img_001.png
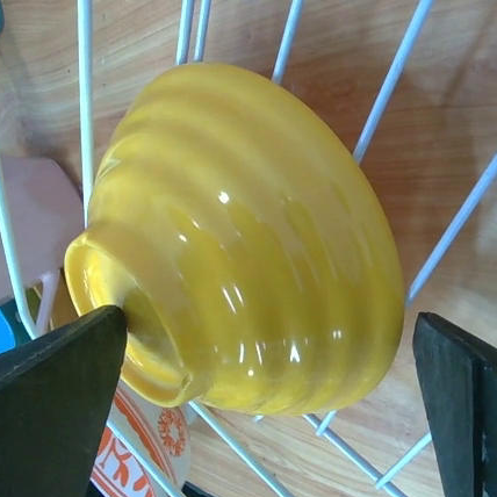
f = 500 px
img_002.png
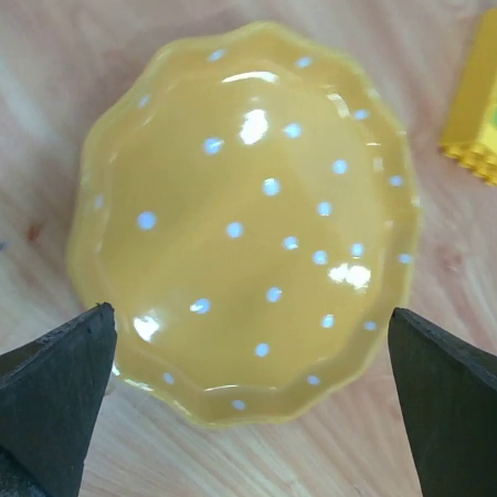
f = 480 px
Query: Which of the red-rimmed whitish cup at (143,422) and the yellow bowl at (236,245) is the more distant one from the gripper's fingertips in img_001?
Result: red-rimmed whitish cup
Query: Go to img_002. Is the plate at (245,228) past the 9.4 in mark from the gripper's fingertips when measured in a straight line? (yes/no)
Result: no
